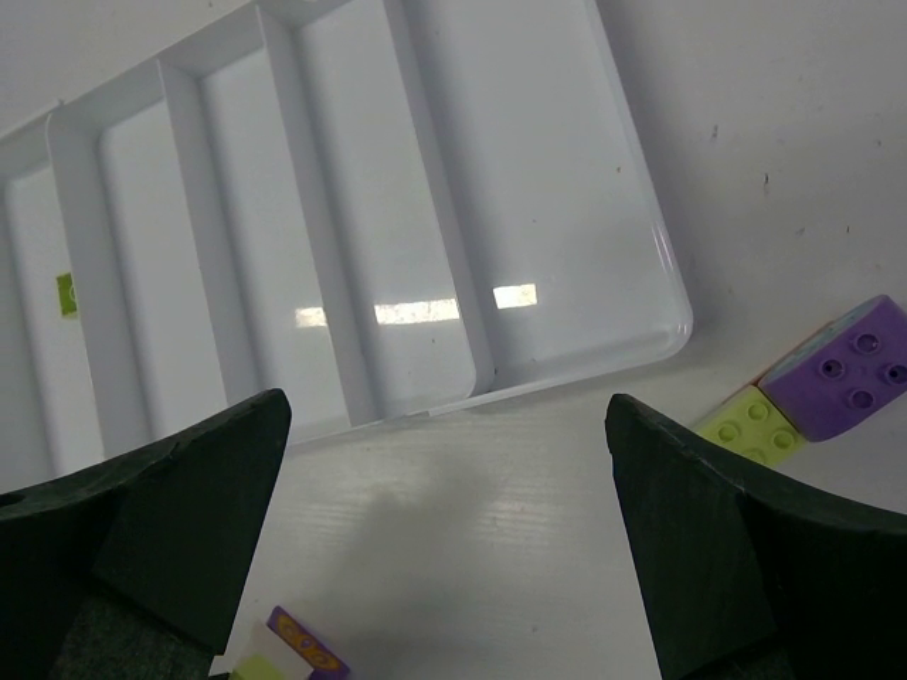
Along the tool's pointing axis, how far past the tip is the purple brick at pixel (x=851, y=360)? Answer: 5.3cm more.
With respect to the gripper, is the purple brick at pixel (x=851, y=360) located on the left or on the right? Answer: The answer is right.
